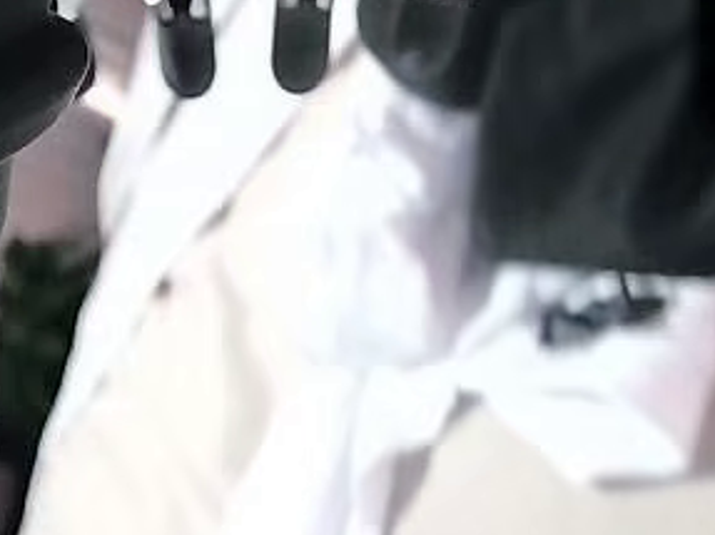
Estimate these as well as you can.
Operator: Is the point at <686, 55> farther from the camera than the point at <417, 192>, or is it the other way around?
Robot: The point at <417, 192>.
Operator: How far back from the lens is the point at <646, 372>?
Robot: 22.9 centimeters.
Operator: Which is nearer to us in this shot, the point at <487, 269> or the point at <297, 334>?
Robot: The point at <487, 269>.
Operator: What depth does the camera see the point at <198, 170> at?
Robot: 67.7 centimeters.
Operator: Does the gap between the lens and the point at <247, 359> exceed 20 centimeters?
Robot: Yes.
